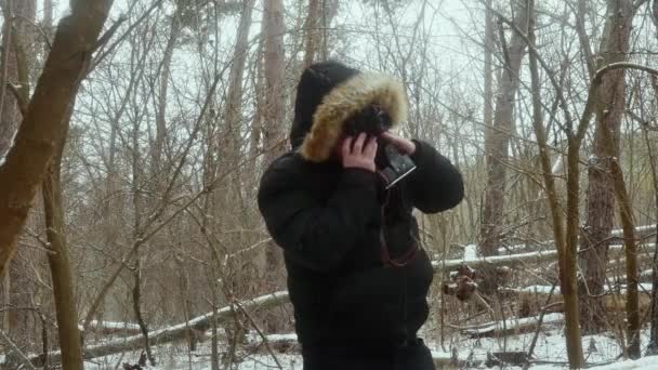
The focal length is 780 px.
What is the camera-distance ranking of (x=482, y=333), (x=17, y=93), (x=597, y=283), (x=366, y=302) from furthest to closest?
(x=482, y=333)
(x=597, y=283)
(x=17, y=93)
(x=366, y=302)

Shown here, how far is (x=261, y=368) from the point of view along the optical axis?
6.80 metres

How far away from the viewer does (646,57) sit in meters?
5.99

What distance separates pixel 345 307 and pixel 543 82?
4375 millimetres

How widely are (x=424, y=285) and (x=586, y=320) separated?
18.2 ft

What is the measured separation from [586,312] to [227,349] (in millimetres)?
3295

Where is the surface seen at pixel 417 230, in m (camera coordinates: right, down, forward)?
(0.27, 0.14, 2.36)

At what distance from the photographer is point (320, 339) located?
83.8 inches

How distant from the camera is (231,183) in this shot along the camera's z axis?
279 inches

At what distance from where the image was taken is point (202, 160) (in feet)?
19.7

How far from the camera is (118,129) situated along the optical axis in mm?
6215

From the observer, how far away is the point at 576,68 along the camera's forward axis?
602 cm

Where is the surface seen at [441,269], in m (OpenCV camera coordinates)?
(1.10, 0.83, 7.61)

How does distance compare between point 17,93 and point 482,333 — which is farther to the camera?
point 482,333

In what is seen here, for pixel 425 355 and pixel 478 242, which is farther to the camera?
pixel 478 242

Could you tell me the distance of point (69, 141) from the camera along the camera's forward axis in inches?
285

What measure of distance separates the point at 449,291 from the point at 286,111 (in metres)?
2.65

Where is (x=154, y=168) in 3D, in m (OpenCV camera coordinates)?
(-1.40, -0.13, 6.22)

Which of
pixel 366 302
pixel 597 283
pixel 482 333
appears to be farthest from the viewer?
pixel 482 333

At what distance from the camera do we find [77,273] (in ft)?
22.1

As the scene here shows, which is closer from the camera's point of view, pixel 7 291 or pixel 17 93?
pixel 17 93

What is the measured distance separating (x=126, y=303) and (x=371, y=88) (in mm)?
5954

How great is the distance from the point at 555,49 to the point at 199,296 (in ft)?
12.8
